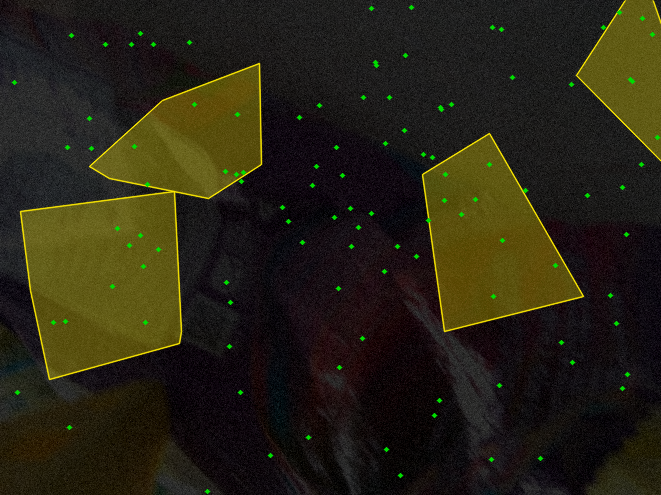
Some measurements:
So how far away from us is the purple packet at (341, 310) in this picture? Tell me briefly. Estimated at 2.5 inches.
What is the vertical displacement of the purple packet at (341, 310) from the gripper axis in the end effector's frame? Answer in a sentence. Nudge it 1.4 inches up.
